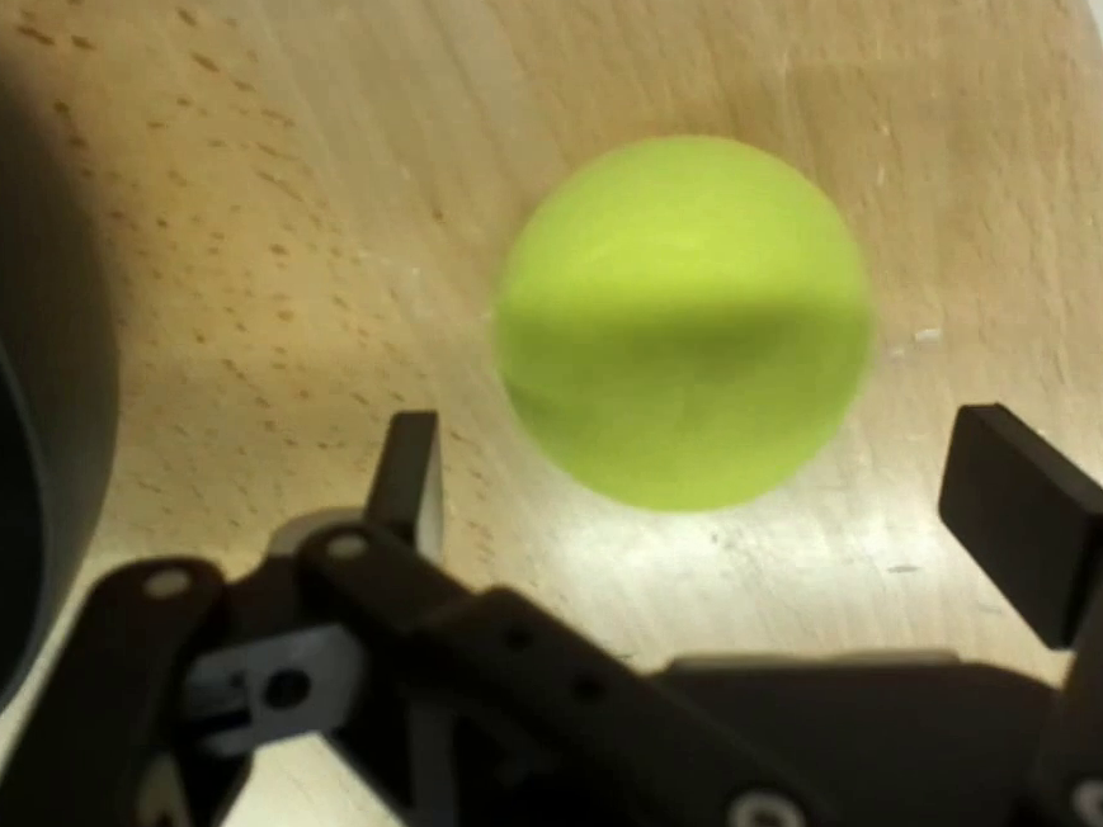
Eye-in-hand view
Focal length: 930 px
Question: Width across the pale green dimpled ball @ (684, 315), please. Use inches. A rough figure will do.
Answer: 2 in

